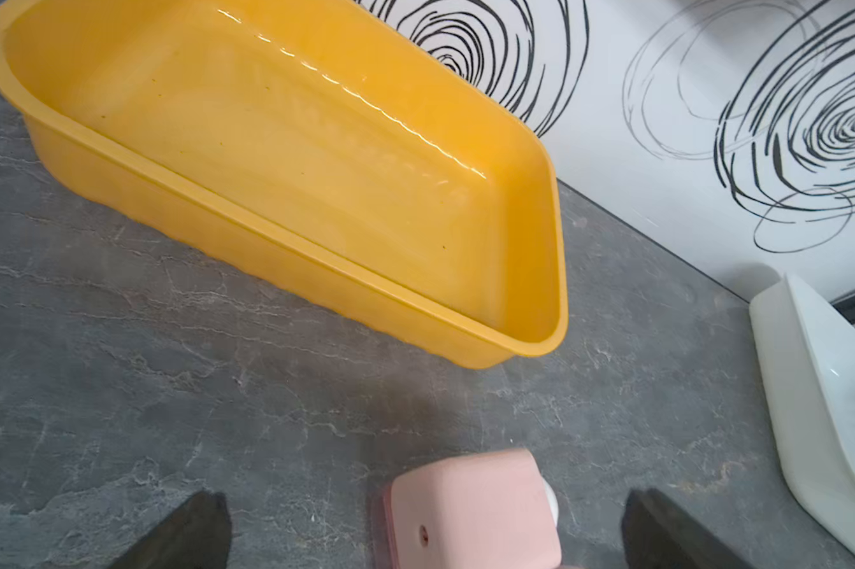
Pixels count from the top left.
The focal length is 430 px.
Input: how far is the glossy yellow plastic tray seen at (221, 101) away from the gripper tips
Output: 324 mm, roughly.
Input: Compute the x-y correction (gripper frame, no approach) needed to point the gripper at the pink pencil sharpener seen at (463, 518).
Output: It's 17 mm right and 87 mm down.
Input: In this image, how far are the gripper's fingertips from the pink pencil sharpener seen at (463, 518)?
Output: That's about 106 mm.
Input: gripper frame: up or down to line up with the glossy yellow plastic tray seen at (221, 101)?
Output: Move up.
